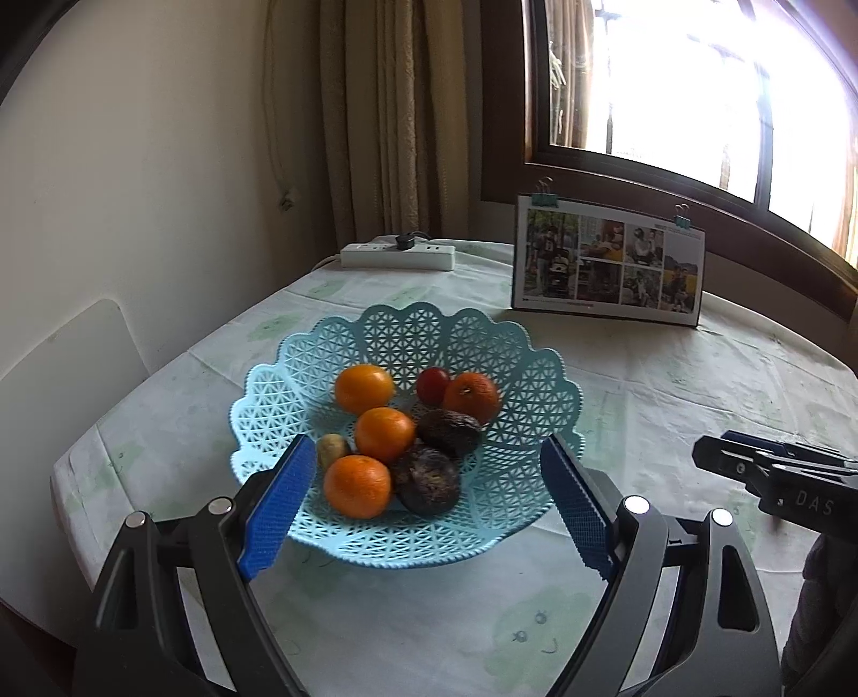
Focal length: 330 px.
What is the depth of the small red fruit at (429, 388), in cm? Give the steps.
True span ≈ 3.0 cm
Edges: (424, 403), (439, 367)
Span in pixels = √((439 - 424)² + (403 - 367)²) = 39 px
Distance from the camera = focal length × true span / span in pixels = 330 × 3.0 / 39 = 25.4 cm
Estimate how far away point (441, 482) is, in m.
0.175
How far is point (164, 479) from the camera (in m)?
0.183
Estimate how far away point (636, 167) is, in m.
0.649
